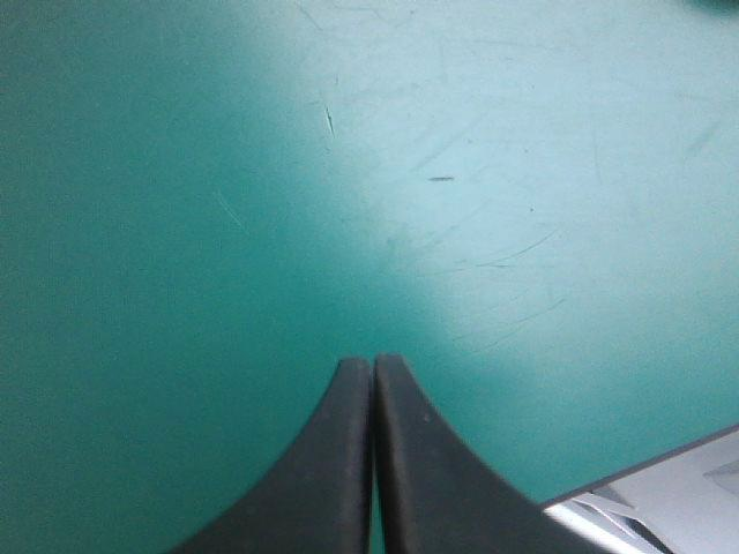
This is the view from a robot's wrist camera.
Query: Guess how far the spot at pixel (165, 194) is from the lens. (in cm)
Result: 23.4 centimetres.
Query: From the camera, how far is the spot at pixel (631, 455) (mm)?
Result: 213 millimetres.
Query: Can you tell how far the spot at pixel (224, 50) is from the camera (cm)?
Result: 23.7 centimetres.
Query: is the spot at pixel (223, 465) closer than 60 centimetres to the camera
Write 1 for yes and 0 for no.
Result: 1
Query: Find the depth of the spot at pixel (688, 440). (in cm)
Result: 21.2 centimetres.
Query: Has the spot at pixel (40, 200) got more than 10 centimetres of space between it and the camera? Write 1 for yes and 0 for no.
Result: 1
